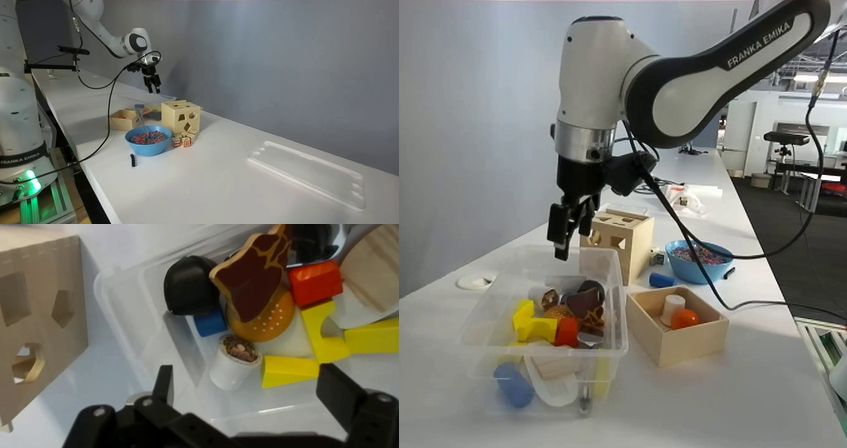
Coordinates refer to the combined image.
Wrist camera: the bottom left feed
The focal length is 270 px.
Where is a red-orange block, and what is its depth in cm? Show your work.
Location: (316, 283)
Endpoints: (312, 264), (320, 301)
Size in the image = √((320 − 312)² + (301 − 264)²) = 38 px
Real size ≈ 3.5 cm
Depth = focal length × real size ÷ size in the image = 270 × 3.5 ÷ 38 = 24.9 cm
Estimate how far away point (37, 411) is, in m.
0.437
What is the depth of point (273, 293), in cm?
25.7
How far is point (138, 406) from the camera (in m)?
0.112
